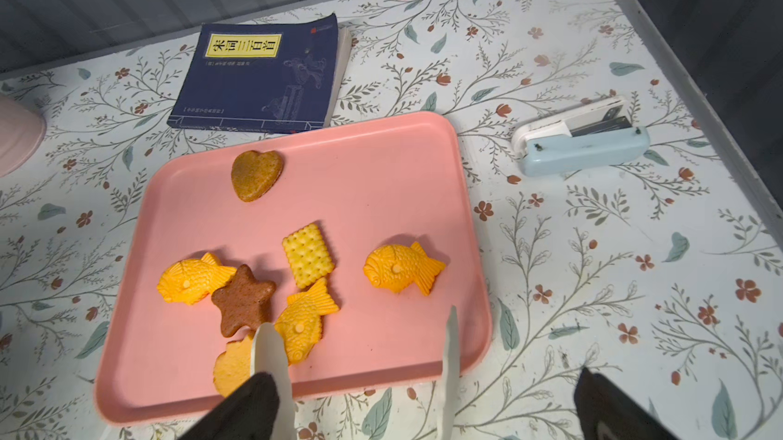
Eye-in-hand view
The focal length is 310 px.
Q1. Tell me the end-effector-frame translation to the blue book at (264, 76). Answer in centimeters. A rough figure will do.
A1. Left 19 centimetres, up 6 centimetres, forward 31 centimetres

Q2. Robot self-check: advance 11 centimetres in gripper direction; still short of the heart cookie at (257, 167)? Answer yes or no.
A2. Yes

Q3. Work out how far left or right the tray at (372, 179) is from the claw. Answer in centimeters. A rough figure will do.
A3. Left 6 centimetres

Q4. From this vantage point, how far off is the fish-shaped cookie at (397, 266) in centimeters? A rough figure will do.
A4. 24 centimetres

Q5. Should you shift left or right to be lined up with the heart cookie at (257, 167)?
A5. Left

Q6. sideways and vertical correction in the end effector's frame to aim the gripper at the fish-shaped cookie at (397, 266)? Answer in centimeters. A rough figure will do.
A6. Left 3 centimetres, down 5 centimetres

